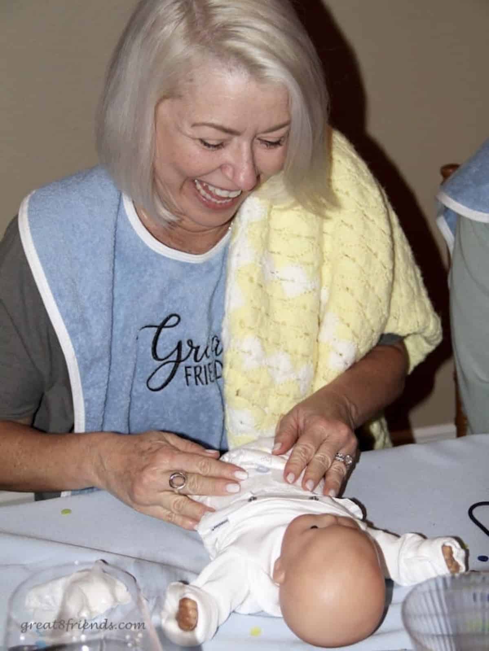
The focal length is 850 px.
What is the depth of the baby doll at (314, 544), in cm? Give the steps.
Edges: (203, 544), (463, 544)
Actual size ≈ 29.1 cm
Size in pixels = 463 - 203 = 260 px
Depth = focal length * actual size / size in pixels = 850 * 29.1 / 260 = 95.1 cm
